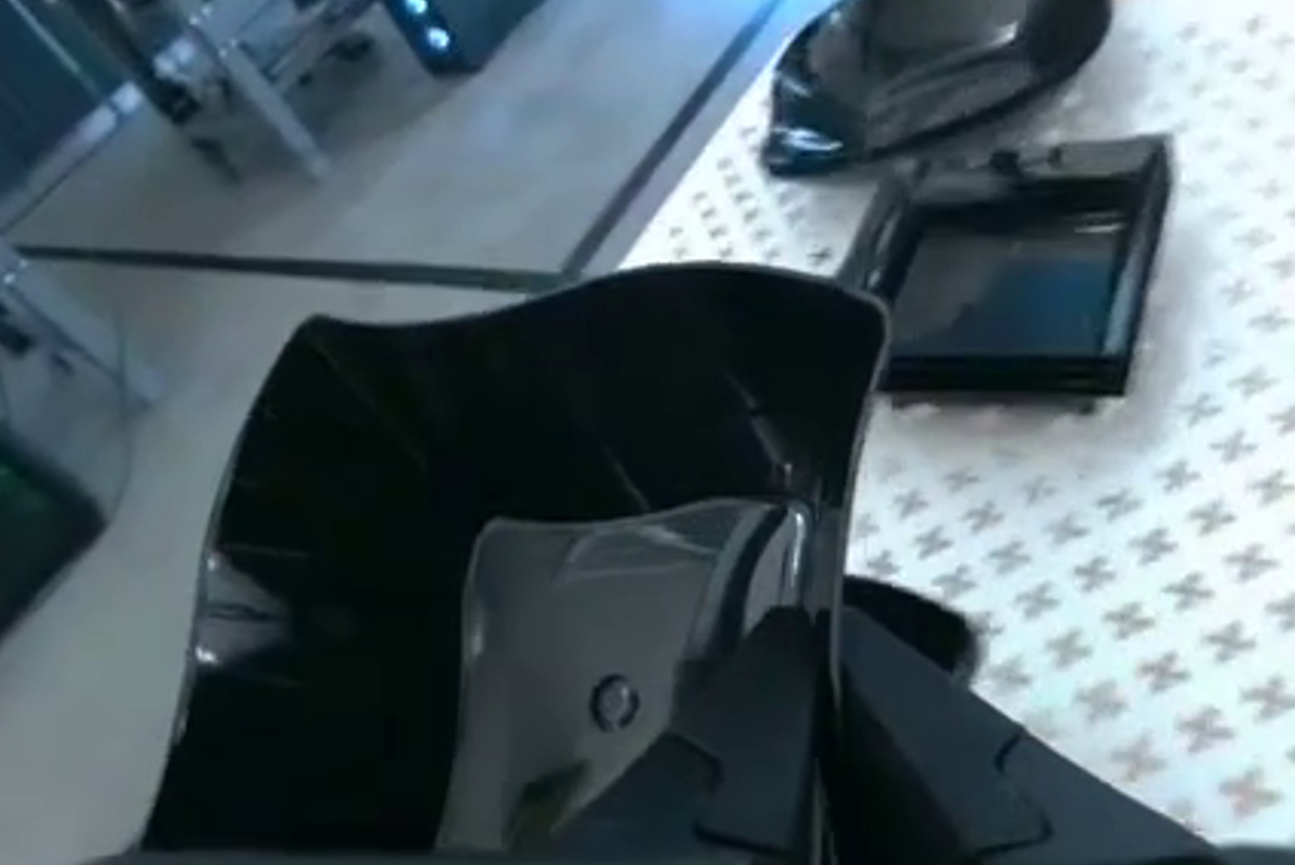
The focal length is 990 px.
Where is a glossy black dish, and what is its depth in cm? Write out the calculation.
Pixel: (1009, 242)
Endpoints: (844, 267), (1152, 267)
Span in the image = 1152 - 844 = 308 px
Physical span ~ 6.4 cm
Depth = focal length * physical span / span in the image = 990 * 6.4 / 308 = 20.6 cm
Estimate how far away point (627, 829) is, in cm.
6.1
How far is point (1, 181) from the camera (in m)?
3.530
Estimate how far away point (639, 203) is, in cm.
231.0
